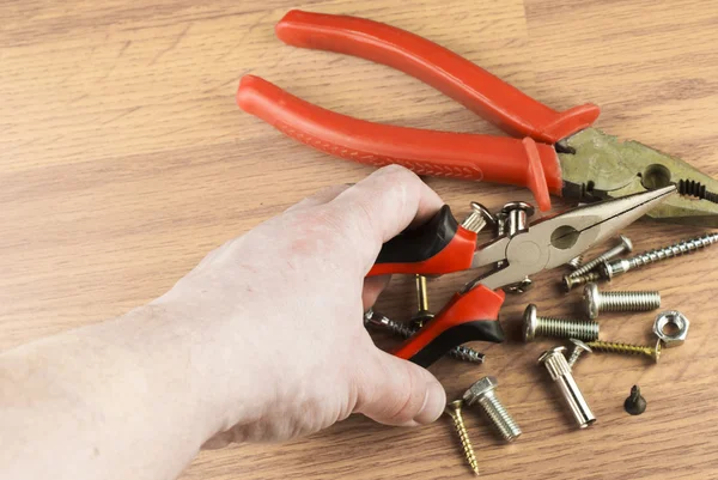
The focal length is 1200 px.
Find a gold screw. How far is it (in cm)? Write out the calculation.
Position in the image: (462, 432)
Edge pixels: (452, 401), (478, 475)
Span in the image = √((478 − 452)² + (475 − 401)²) = 78 px
Actual span ≈ 3.0 cm
Distance from the camera = focal length × actual span / span in the image = 1200 × 3.0 / 78 = 46.2 cm
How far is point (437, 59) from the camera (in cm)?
48.1
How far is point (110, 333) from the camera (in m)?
0.354
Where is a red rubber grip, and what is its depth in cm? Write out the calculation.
Position in the image: (434, 72)
Edge pixels: (286, 14), (585, 127)
Span in the image = √((585 − 286)² + (127 − 14)²) = 320 px
Actual span ≈ 12.8 cm
Distance from the camera = focal length × actual span / span in the image = 1200 × 12.8 / 320 = 48.0 cm
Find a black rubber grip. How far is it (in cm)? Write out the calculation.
Position in the image: (458, 339)
Edge pixels: (409, 358), (500, 323)
Span in the image = √((500 − 409)² + (358 − 323)²) = 97 px
Actual span ≈ 3.6 cm
Distance from the camera = focal length × actual span / span in the image = 1200 × 3.6 / 97 = 44.5 cm
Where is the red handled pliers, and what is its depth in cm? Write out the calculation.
Position in the image: (503, 250)
Edge pixels: (395, 351), (675, 188)
Span in the image = √((675 − 395)² + (351 − 188)²) = 324 px
Actual span ≈ 12.0 cm
Distance from the camera = focal length × actual span / span in the image = 1200 × 12.0 / 324 = 44.4 cm
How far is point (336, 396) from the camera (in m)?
0.401
